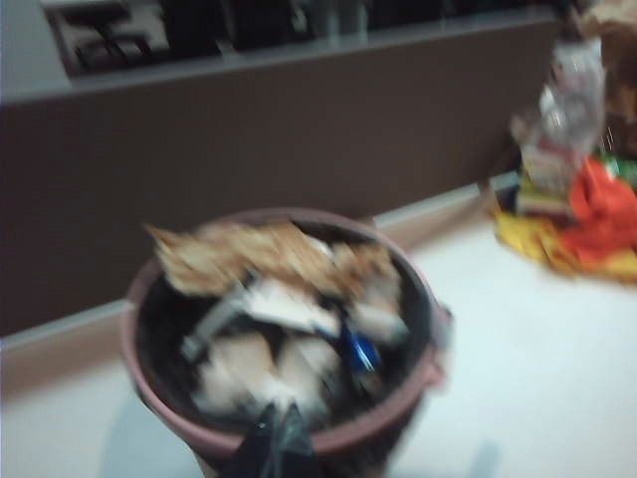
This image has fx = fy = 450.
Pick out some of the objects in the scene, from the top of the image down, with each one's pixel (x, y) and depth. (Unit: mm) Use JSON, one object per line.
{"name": "clear plastic bag", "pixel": [568, 128], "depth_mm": 848}
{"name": "red cloth", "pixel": [604, 206], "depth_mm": 786}
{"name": "yellow cloth", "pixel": [536, 239], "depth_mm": 827}
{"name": "crumpled brown paper", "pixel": [211, 263], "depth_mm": 398}
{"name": "blue wrapper", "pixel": [363, 358], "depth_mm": 358}
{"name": "pink trash bin", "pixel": [361, 445], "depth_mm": 288}

